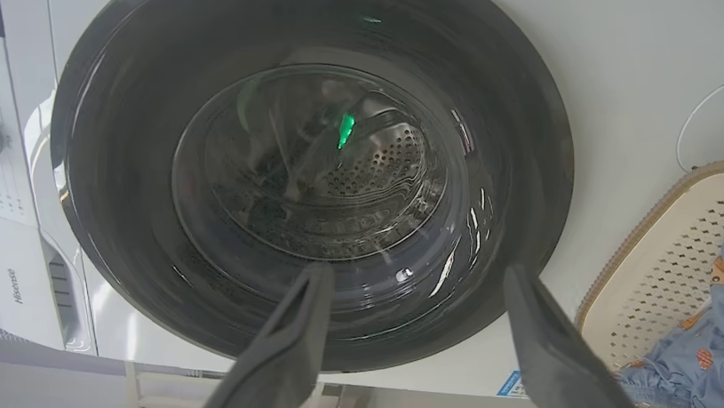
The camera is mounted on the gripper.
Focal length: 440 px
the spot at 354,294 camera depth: 55.3 cm
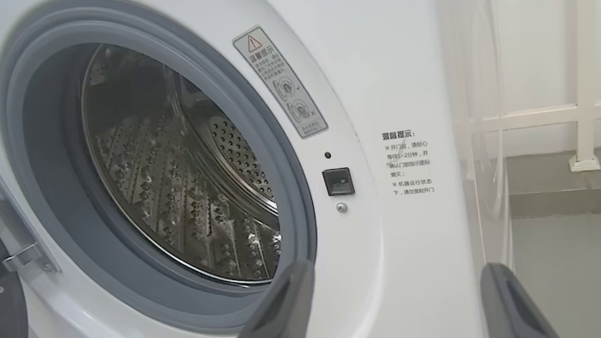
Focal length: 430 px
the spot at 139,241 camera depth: 57.3 cm
